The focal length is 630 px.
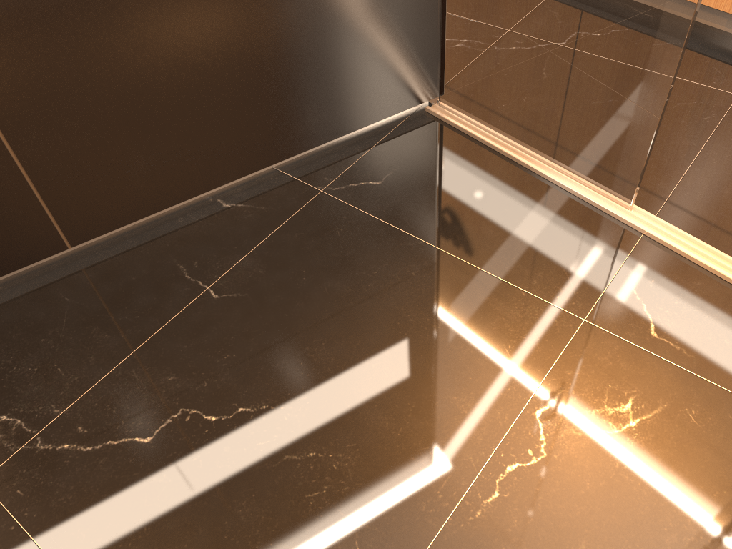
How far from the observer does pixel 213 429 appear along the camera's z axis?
1667mm

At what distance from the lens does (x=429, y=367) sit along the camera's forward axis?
68.8 inches

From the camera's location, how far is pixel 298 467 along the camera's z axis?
5.19 ft

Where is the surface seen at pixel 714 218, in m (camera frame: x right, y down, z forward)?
(1.12, -0.18, 2.04)

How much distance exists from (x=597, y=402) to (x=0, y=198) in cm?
177

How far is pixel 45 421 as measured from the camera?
1721mm

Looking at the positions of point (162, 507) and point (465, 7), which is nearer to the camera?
point (162, 507)

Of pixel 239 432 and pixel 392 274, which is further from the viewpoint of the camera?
pixel 392 274

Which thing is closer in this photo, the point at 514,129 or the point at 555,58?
the point at 555,58

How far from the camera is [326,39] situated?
6.82 feet

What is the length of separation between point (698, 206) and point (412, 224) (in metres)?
0.94

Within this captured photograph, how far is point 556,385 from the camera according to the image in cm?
168

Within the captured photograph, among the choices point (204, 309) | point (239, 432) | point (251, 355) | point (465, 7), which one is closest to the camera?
point (239, 432)

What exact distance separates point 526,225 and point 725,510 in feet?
3.24

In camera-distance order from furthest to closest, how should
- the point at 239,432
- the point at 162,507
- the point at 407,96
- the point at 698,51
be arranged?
1. the point at 698,51
2. the point at 407,96
3. the point at 239,432
4. the point at 162,507

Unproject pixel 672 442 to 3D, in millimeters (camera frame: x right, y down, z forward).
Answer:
(752, 412, 1556)

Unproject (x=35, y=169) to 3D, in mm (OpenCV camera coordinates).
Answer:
(-966, -306, 1852)

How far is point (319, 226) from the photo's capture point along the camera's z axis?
7.04 feet

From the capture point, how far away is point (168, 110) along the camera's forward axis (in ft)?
6.40

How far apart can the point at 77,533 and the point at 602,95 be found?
6.09 ft

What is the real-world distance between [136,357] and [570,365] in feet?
4.02

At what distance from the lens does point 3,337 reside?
6.32 feet

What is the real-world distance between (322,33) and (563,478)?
1.51m
